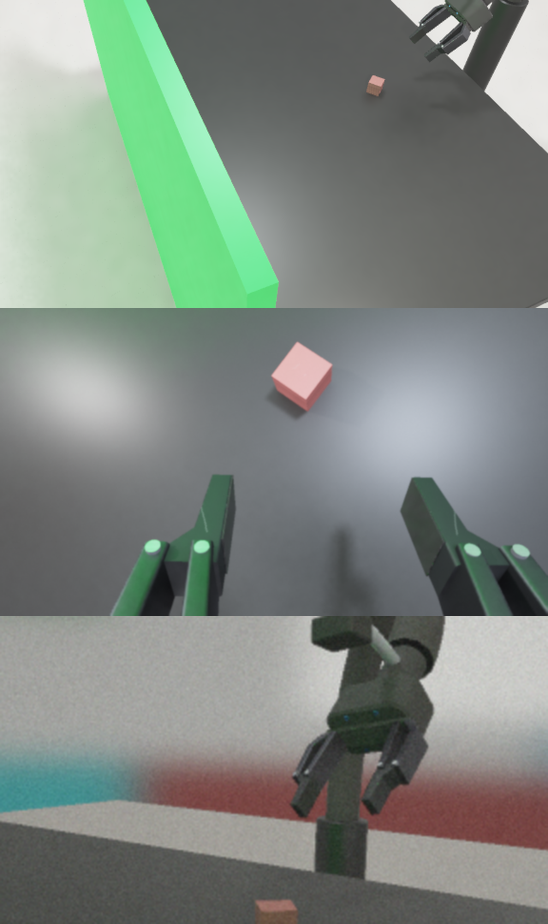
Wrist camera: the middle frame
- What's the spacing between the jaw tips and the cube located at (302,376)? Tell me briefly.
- From the fingertips, the distance to the cube located at (302,376) comes to 10.6 cm.
